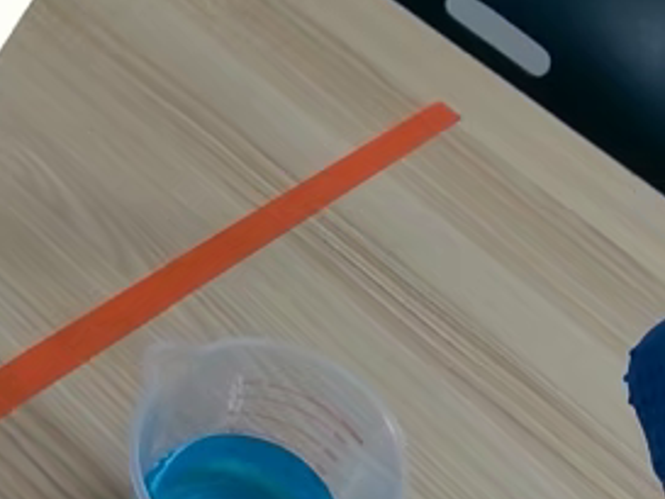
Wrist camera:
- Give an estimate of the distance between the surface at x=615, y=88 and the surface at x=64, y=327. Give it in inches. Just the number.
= 18.9
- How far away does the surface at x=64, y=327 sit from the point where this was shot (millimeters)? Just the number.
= 425
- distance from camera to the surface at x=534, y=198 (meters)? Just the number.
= 0.581
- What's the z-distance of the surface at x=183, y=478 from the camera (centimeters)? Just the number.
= 36.2
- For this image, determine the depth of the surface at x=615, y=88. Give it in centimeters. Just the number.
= 73.4
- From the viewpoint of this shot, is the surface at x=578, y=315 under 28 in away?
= Yes.
